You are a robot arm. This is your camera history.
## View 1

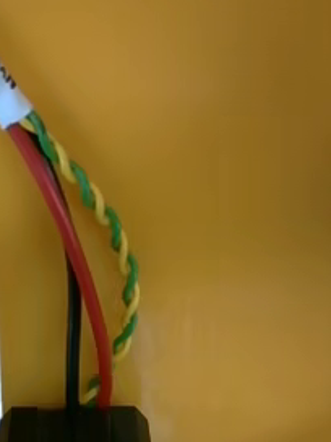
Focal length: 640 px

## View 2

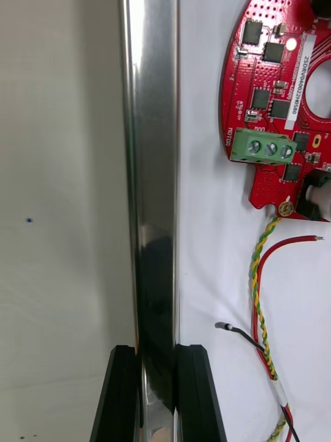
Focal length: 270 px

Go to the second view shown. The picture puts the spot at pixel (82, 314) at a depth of 15.2 cm.
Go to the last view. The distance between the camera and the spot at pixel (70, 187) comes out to 12.9 cm.
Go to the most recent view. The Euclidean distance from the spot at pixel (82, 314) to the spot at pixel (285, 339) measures 13.3 cm.
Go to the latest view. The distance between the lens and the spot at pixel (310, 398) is 20.6 cm.
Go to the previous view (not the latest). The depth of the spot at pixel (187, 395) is 10.9 cm.
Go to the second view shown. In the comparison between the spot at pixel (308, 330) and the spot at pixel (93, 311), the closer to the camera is the spot at pixel (93, 311).
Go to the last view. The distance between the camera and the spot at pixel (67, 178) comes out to 12.7 cm.
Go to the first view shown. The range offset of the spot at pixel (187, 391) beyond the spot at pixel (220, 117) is 2.4 cm.
